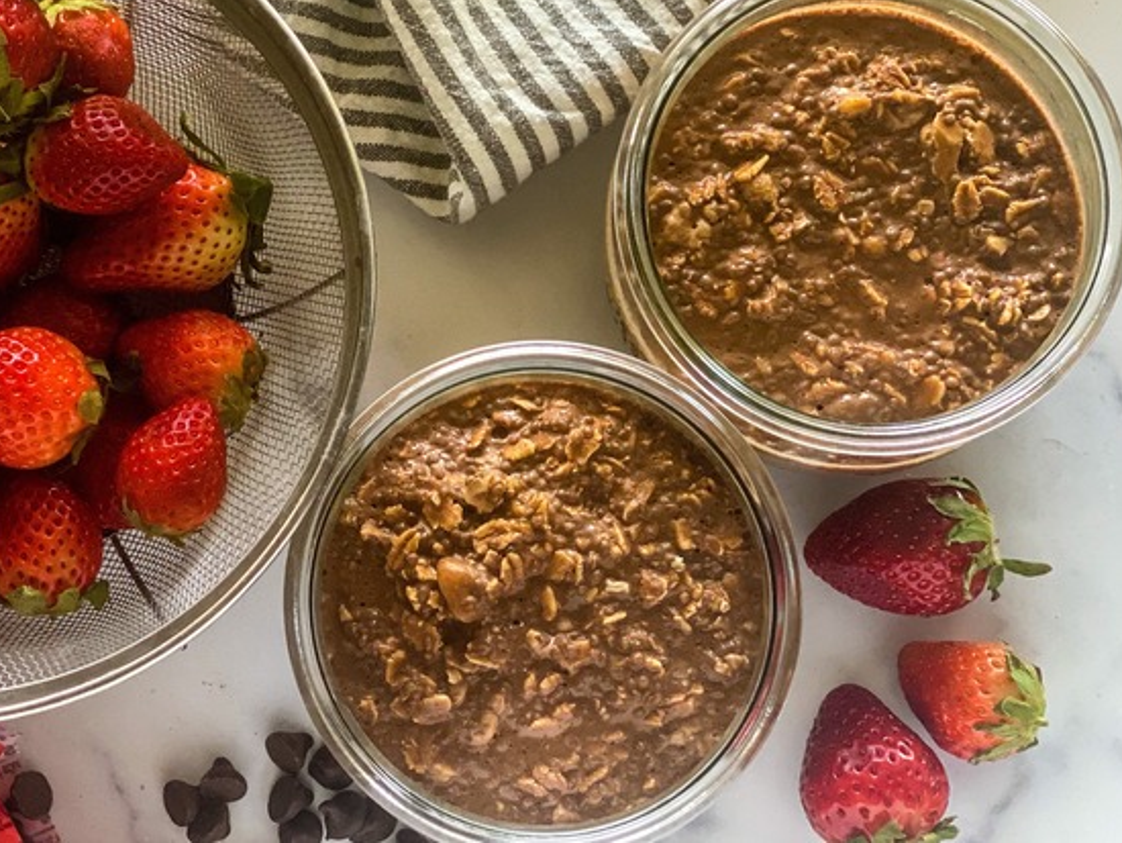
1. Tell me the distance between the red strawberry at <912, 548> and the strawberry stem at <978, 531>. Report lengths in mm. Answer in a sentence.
From the red strawberry at <912, 548> to the strawberry stem at <978, 531> it is 13 mm.
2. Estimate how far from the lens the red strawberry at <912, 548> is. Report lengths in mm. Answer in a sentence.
Looking through the camera, the red strawberry at <912, 548> is about 445 mm away.
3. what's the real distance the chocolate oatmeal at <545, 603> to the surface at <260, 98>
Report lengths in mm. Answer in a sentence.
The distance of the chocolate oatmeal at <545, 603> from the surface at <260, 98> is about 108 mm.
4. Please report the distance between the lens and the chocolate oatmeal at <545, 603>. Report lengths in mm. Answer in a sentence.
The estimated depth of the chocolate oatmeal at <545, 603> from the camera is 426 mm.
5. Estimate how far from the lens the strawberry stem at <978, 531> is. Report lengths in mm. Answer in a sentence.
The depth of the strawberry stem at <978, 531> is 442 mm.
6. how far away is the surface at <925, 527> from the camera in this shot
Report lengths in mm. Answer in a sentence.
The surface at <925, 527> appears at a camera distance of 447 mm.
